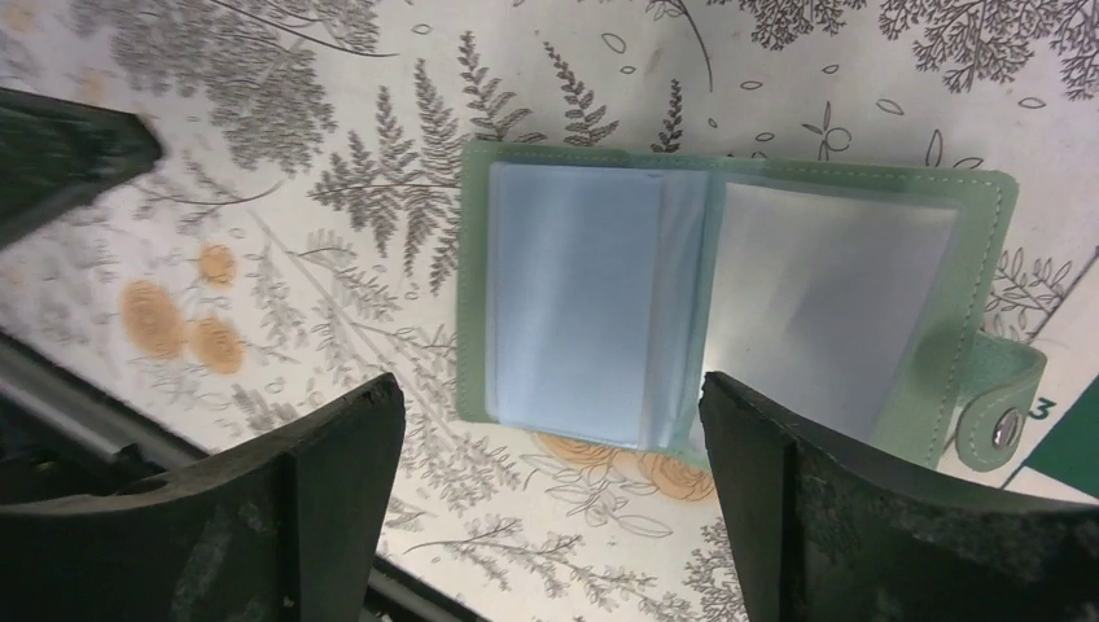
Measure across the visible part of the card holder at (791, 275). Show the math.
Actual span ~ 16.2 cm
Edge pixels: (459, 296), (976, 326)
Apparent span = sqrt((976 - 459)**2 + (326 - 296)**2) = 518 px
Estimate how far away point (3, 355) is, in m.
0.308
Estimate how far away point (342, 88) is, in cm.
20.5
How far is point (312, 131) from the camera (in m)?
0.213
